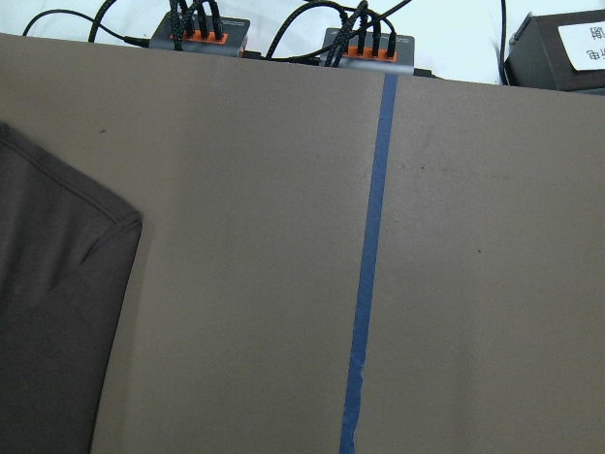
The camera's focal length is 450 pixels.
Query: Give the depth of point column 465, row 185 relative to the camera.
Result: 33.1 centimetres.
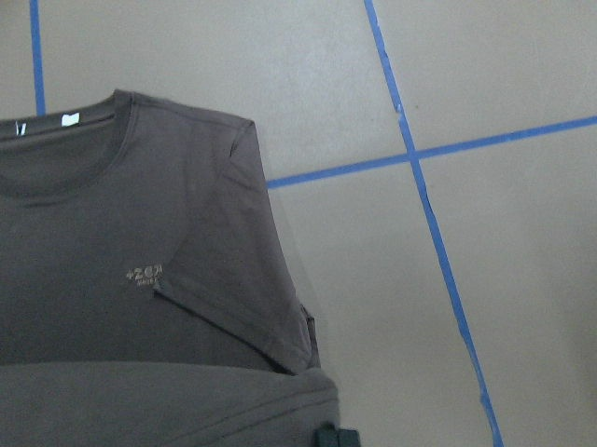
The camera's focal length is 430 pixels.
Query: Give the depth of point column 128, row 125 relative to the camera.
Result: 47.9 centimetres.
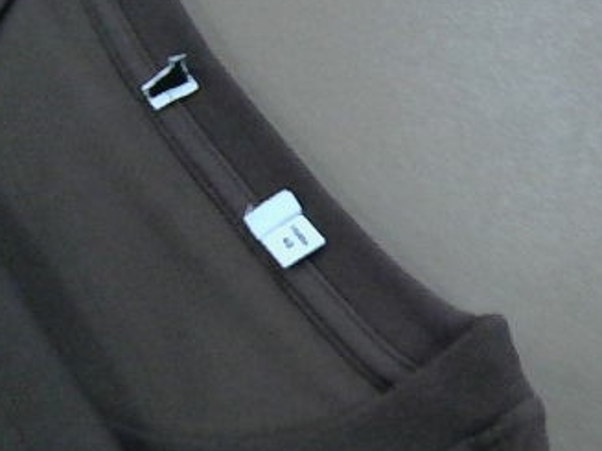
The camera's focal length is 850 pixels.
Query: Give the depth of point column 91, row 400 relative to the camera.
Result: 21.0 centimetres.
